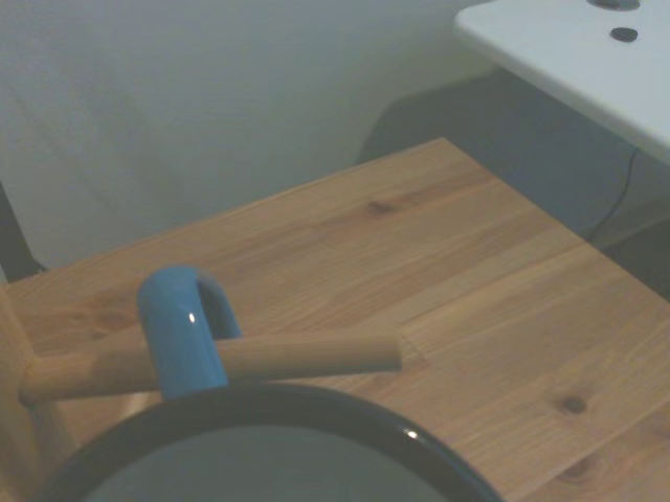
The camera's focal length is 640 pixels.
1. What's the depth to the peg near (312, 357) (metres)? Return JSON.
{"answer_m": 0.128}
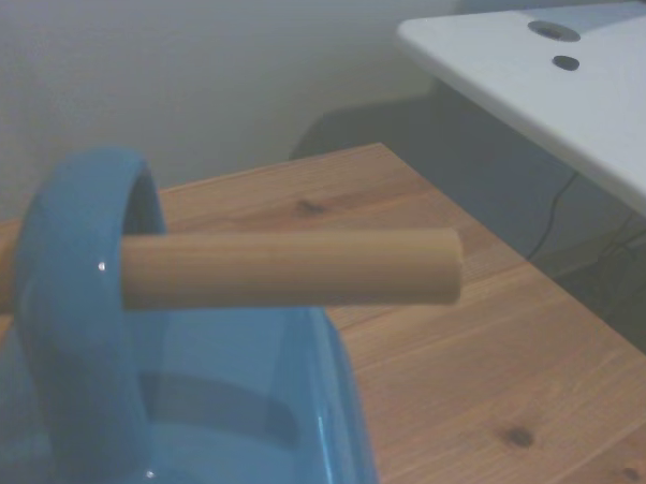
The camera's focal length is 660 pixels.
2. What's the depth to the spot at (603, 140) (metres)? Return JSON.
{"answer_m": 0.642}
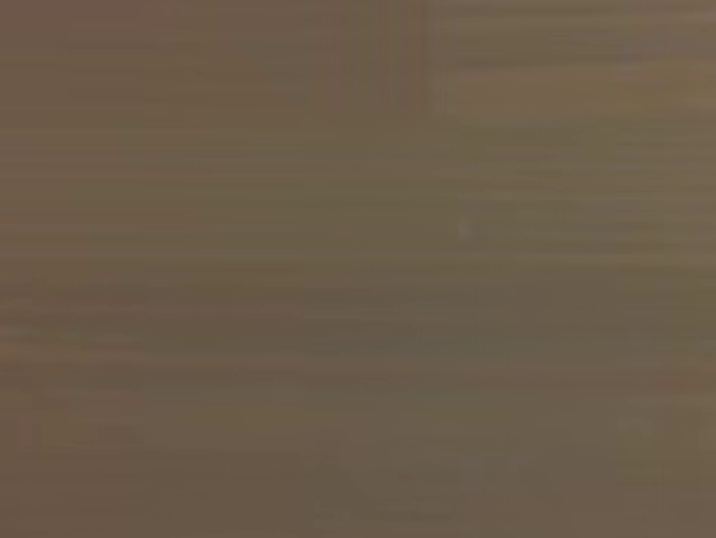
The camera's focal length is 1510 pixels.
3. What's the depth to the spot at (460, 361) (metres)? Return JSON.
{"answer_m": 0.242}
